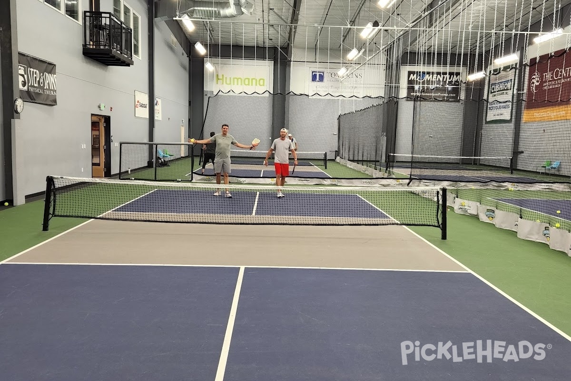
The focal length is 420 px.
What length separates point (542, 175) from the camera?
2016 centimetres

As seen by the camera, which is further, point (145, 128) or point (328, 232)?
point (145, 128)

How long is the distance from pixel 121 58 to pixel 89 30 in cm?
119

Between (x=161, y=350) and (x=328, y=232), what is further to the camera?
(x=328, y=232)

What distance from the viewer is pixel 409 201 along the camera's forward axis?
37.8 feet

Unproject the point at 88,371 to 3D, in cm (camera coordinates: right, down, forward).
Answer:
(-143, 131, 306)

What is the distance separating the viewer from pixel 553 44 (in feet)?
63.7

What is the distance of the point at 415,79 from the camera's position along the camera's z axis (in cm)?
2798

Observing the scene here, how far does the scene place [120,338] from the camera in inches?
139

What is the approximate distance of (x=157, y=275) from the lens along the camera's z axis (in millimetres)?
5090

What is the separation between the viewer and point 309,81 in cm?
2866

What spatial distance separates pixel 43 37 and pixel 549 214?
12961 mm

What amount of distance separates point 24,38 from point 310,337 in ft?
32.4

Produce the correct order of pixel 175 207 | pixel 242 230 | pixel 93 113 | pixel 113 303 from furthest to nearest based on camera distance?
pixel 93 113 → pixel 175 207 → pixel 242 230 → pixel 113 303

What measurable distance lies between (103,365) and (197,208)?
6.50 metres

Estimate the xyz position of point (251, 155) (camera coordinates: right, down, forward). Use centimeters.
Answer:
(-235, -238, 2867)

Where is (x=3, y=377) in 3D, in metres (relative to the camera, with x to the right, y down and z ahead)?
(-1.98, 1.31, 2.96)

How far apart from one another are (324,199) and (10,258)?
24.9 ft

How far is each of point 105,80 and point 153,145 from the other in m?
5.91

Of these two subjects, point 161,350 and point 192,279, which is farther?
point 192,279

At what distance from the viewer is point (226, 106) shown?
27.5 m

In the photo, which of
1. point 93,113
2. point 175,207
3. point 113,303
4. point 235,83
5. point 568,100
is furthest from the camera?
point 235,83

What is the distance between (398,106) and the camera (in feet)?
92.9
